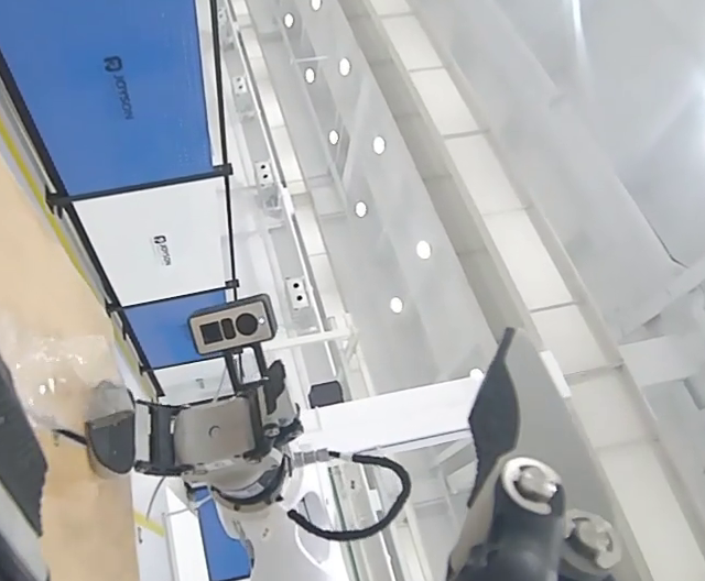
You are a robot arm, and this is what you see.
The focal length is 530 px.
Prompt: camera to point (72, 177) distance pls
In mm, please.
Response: roughly 2859 mm

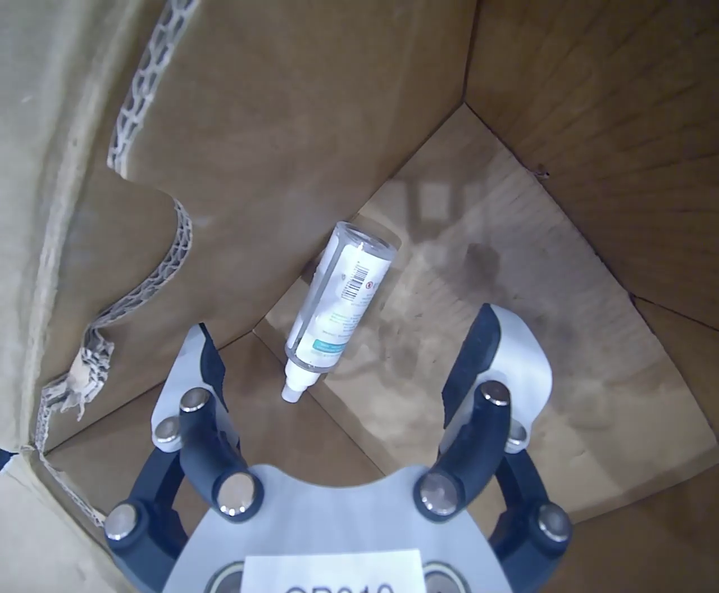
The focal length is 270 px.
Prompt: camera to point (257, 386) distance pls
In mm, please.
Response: roughly 200 mm

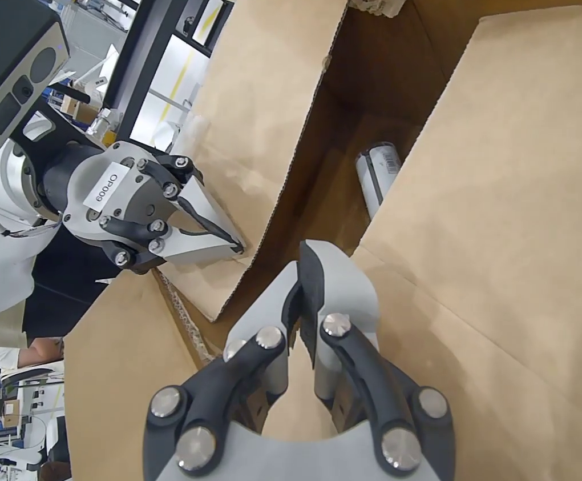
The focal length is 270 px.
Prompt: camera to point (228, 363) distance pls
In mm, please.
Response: roughly 76 mm

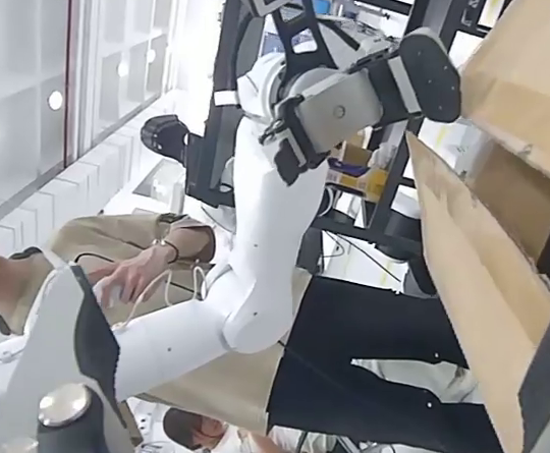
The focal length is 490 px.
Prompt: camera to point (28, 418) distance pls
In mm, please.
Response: roughly 88 mm

